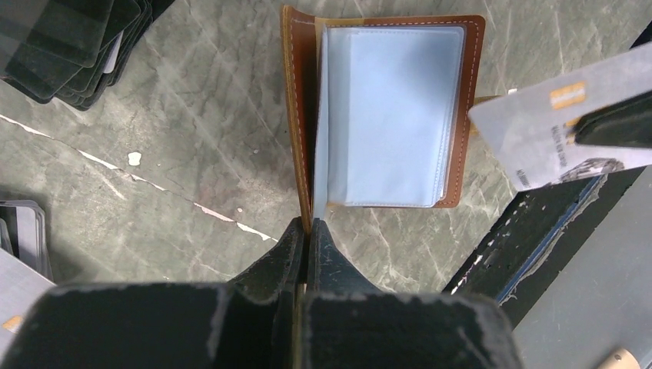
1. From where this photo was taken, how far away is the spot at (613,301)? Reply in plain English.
Maybe 41.0cm.
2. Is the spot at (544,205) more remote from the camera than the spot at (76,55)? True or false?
True
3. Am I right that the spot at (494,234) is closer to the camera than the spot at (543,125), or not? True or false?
False
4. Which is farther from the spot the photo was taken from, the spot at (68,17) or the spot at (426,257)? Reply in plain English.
The more distant is the spot at (426,257).
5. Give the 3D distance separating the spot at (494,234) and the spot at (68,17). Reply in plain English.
About 31.1cm apart.
